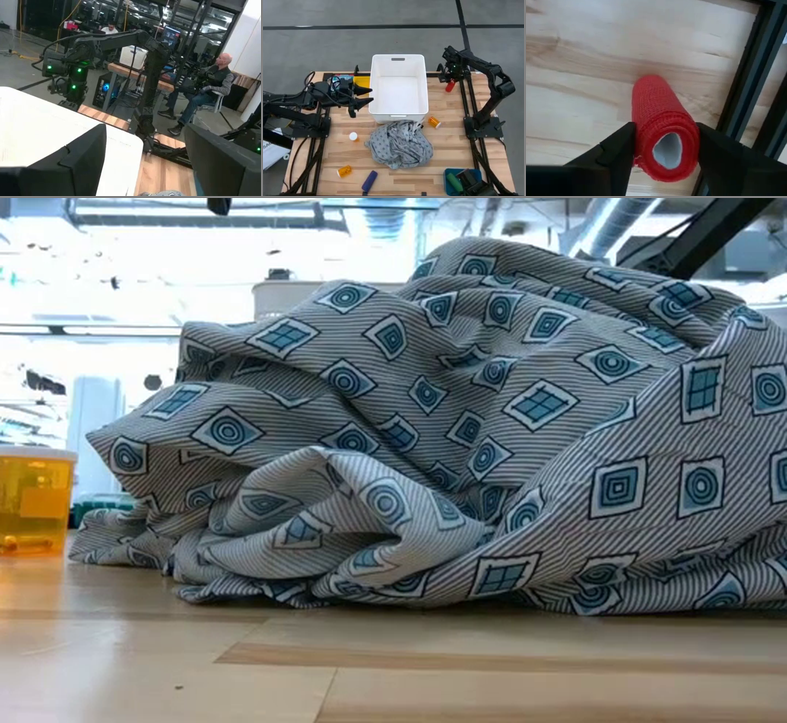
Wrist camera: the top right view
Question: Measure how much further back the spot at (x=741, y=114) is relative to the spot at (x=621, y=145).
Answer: The distance from the camera to the spot at (x=741, y=114) exceeds that to the spot at (x=621, y=145) by 4.6 inches.

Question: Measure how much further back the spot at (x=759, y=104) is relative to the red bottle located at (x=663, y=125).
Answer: The distance from the camera to the spot at (x=759, y=104) exceeds that to the red bottle located at (x=663, y=125) by 4.3 inches.

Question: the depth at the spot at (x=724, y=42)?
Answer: As far as I can tell, the spot at (x=724, y=42) is 6.8 inches from the camera.

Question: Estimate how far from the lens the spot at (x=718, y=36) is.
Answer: The spot at (x=718, y=36) lies at roughly 6.7 inches from the camera.

